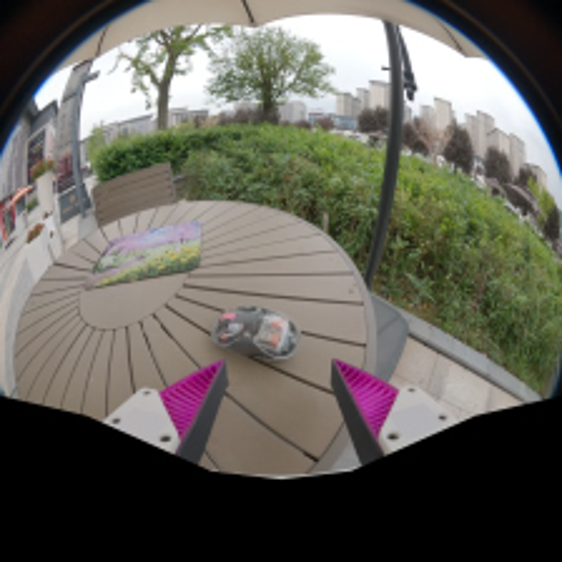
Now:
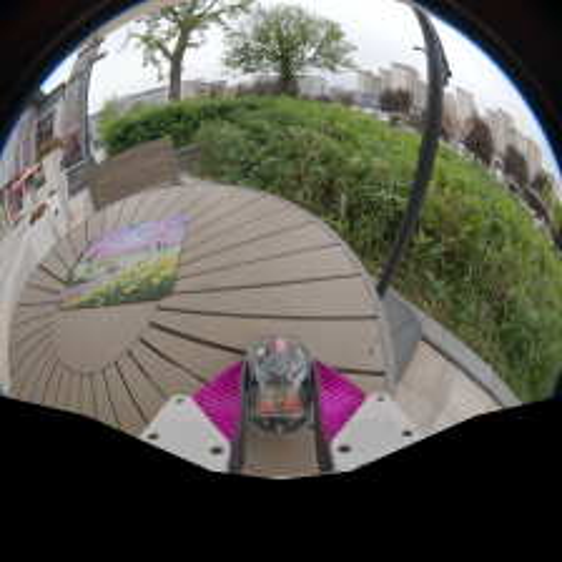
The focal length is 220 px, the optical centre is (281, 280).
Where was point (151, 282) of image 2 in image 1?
[180, 261]
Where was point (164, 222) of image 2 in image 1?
[182, 225]
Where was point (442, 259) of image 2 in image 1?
[422, 262]
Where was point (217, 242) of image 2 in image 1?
[229, 236]
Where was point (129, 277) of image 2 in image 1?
[159, 260]
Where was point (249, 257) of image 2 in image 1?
[256, 243]
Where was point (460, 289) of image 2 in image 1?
[443, 288]
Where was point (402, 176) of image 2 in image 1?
[378, 192]
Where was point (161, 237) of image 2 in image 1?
[182, 234]
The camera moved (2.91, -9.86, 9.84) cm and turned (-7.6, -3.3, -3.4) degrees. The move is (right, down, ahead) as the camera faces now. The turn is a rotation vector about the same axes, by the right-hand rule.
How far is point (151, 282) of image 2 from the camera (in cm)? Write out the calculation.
In image 1: (180, 261)
Lens distortion: too large to triangulate
Depth by eye ≈ 28.2 cm
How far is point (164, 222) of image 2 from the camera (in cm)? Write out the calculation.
In image 1: (182, 225)
Lens distortion: too large to triangulate
Depth by eye ≈ 39.7 cm
